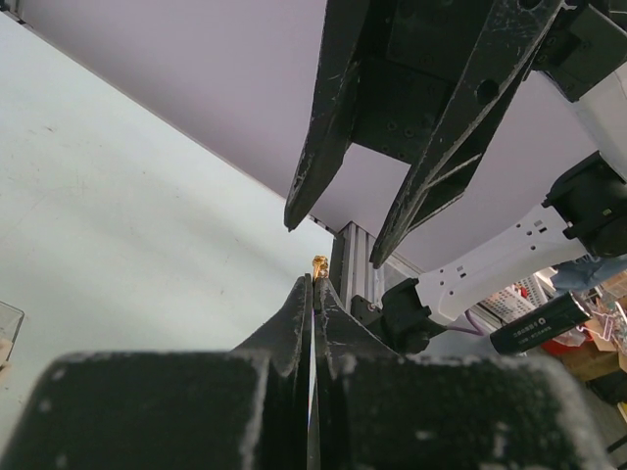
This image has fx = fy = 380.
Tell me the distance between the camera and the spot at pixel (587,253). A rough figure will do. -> 0.41 metres
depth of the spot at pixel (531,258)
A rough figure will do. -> 0.43 metres
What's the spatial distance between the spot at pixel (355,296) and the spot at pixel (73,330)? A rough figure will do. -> 0.43 metres
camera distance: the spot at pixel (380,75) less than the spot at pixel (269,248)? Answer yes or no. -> yes
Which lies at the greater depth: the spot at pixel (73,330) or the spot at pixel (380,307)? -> the spot at pixel (380,307)
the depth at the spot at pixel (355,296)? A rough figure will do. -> 0.67 metres
